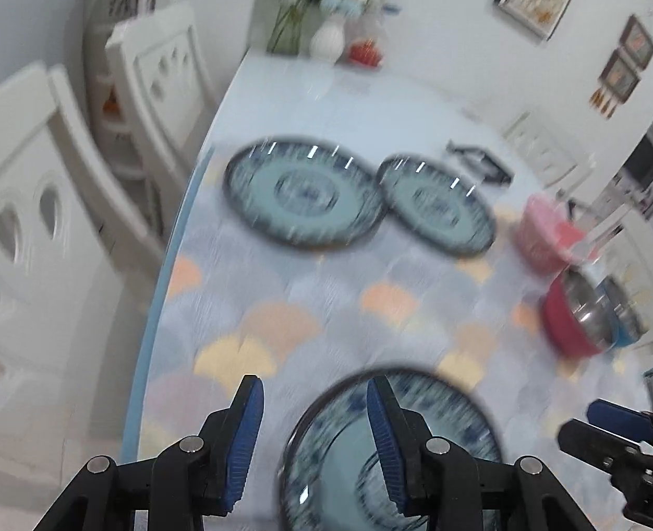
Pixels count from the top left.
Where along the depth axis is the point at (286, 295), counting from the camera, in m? About 0.258 m.
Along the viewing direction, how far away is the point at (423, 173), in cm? About 44.1 cm.
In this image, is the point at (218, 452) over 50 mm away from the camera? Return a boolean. True
